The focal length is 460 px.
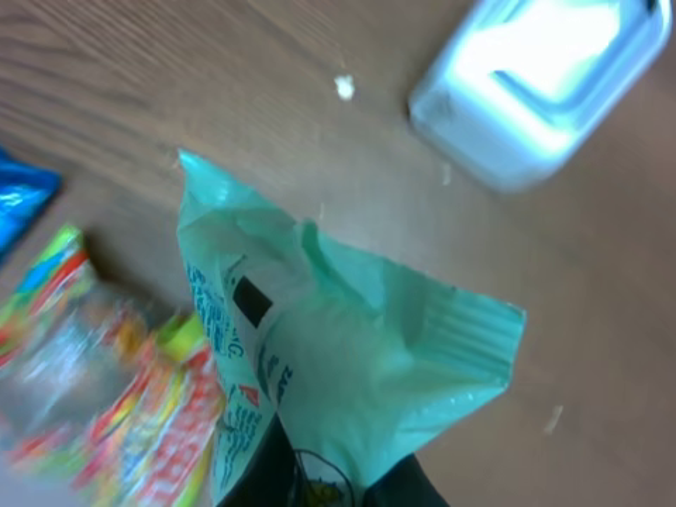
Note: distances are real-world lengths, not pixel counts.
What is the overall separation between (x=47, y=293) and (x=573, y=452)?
34.8cm

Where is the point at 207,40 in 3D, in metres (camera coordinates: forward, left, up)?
(0.288, 0.083, 0.136)

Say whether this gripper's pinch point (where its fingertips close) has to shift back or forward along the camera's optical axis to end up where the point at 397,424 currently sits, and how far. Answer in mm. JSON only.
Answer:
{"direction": "back", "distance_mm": 23}

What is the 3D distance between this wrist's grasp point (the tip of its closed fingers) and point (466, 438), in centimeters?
25.0

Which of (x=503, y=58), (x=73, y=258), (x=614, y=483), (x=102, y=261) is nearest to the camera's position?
(x=73, y=258)

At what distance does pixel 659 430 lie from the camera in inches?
13.25

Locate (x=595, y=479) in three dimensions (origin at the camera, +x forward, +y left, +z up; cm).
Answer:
(32.6, -18.4, -16.2)

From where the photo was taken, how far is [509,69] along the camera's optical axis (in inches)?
9.89

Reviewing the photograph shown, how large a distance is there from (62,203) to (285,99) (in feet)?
0.493

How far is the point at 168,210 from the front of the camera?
0.921 ft

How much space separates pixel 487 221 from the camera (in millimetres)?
317

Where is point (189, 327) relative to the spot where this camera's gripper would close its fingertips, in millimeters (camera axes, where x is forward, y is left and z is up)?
(143, 76, -4)

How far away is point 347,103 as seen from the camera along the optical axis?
0.992ft

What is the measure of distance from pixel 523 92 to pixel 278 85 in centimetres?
14.9

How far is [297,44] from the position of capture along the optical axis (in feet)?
0.976

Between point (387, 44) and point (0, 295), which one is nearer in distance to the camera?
point (0, 295)

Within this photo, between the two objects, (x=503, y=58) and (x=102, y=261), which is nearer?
(x=503, y=58)

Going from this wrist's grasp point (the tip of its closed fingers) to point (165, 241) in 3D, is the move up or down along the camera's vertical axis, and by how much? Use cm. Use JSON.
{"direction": "up", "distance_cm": 4.2}

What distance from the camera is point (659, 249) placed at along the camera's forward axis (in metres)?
0.341

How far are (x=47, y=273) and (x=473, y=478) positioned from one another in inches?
11.46

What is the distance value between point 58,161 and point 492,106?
256 mm

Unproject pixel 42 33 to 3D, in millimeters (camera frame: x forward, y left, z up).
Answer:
(271, 178, 133)

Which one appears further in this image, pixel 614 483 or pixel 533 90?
pixel 614 483

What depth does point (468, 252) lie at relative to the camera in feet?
1.031

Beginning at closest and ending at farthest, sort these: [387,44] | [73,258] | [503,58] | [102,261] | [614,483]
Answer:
[73,258], [503,58], [102,261], [387,44], [614,483]

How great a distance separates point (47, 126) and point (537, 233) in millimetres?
326

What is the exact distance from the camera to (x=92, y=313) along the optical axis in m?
0.218
